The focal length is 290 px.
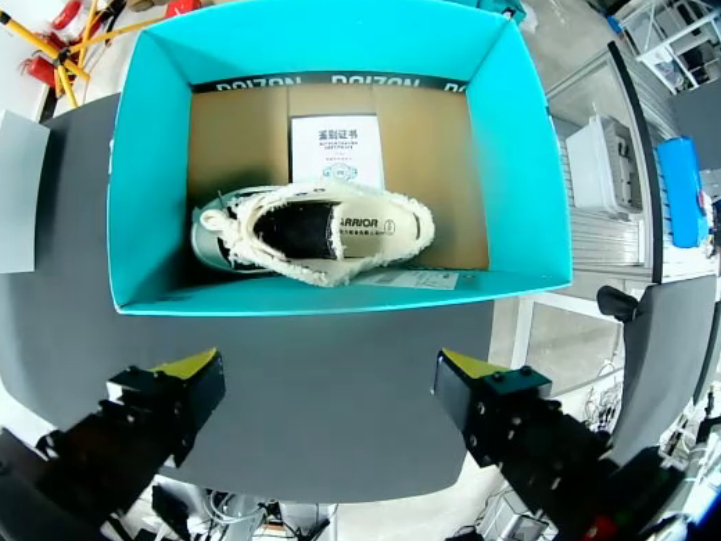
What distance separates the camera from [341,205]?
0.27 metres

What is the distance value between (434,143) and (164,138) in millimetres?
331

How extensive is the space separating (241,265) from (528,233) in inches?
11.94

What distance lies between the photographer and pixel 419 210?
0.976ft

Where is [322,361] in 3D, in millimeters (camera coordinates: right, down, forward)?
(-46, 115, 354)

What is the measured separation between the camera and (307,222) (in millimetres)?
264

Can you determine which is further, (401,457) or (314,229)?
(401,457)

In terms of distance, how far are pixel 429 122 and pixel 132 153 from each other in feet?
1.14

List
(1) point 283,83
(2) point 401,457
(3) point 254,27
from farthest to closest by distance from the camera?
1. (2) point 401,457
2. (1) point 283,83
3. (3) point 254,27

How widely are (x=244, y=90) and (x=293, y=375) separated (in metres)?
0.38

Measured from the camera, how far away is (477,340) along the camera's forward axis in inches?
14.80

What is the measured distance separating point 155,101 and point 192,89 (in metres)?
0.10

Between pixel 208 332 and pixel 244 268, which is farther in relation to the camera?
pixel 208 332

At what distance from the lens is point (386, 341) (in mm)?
361

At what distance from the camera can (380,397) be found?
0.37 m

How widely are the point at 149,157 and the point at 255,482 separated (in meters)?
0.48

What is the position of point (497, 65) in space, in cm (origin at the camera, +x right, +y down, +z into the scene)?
(16.9, -23.4, 25.3)

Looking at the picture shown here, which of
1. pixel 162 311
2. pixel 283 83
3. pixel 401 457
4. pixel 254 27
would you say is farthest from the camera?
pixel 401 457

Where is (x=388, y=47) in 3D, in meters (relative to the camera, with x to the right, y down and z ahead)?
(0.039, -0.250, 0.260)

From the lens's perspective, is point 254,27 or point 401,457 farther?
point 401,457

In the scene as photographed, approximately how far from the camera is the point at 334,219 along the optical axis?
0.847 feet

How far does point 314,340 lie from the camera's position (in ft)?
1.15

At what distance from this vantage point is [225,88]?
11.88 inches
